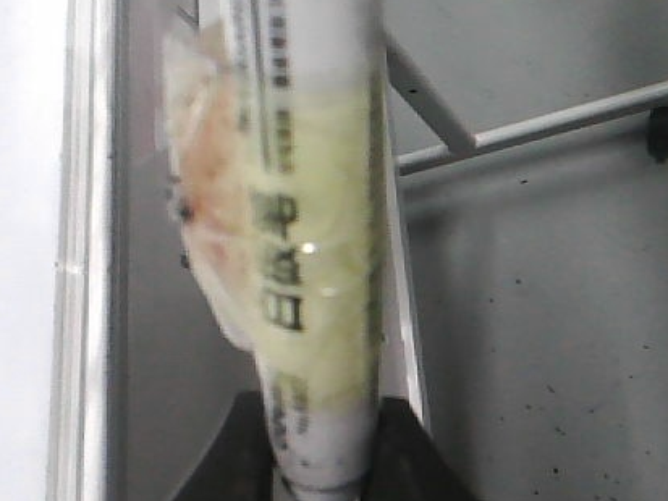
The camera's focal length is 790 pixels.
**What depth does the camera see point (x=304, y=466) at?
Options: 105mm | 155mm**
105mm

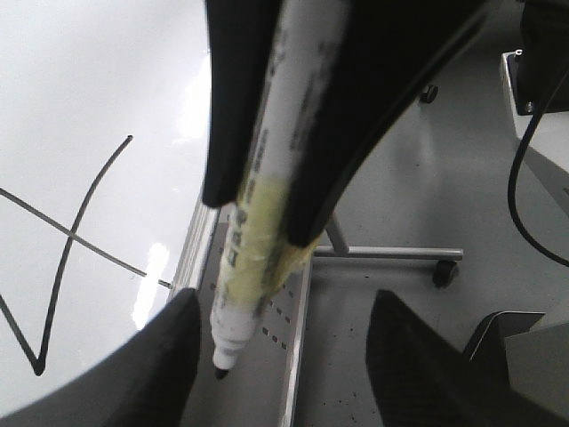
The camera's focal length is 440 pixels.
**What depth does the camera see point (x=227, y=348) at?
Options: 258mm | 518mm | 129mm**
129mm

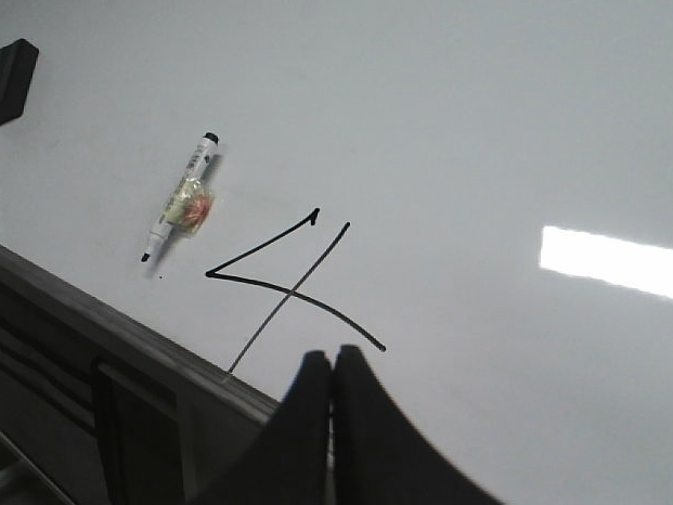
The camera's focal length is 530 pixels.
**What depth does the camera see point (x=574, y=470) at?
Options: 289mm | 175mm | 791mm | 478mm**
289mm

